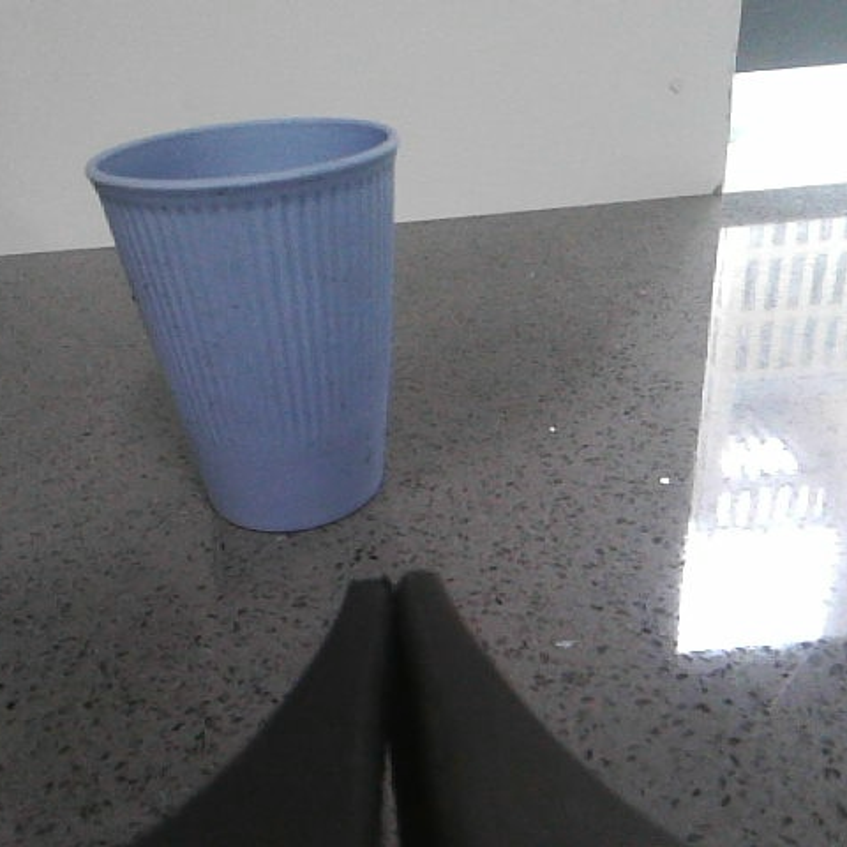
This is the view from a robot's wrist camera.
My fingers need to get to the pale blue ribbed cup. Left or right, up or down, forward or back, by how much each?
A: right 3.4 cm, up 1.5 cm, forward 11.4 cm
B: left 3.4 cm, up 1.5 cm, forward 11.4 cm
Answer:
B
